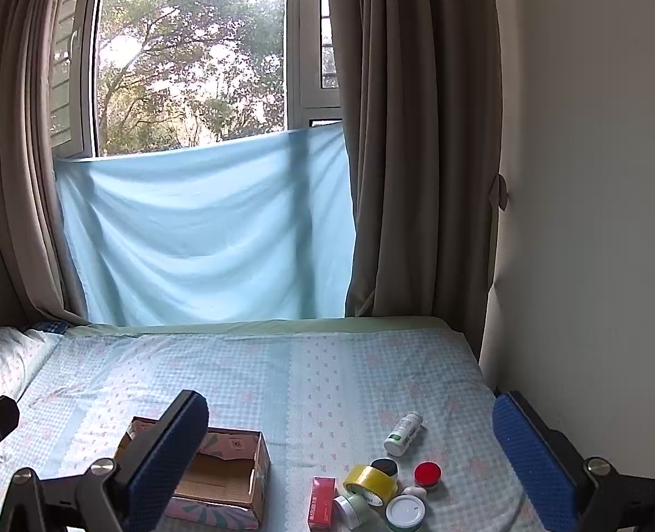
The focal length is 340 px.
Between the spot at pixel x=461, y=189 and the spot at pixel x=161, y=176, the more distant from the lens is the spot at pixel x=161, y=176.
Looking at the spot at pixel x=487, y=446 and the spot at pixel x=121, y=300, the camera sits closer to the spot at pixel x=487, y=446.
From the lens, the spot at pixel x=336, y=250 is about 51 inches away.
Between the spot at pixel x=161, y=176 and the spot at pixel x=487, y=446, the distance is 53 inches.
Along the camera's viewing axis, the spot at pixel x=133, y=329 is 43 inches out.
In this image, the depth of the spot at pixel x=441, y=332 is roughly 41 inches.
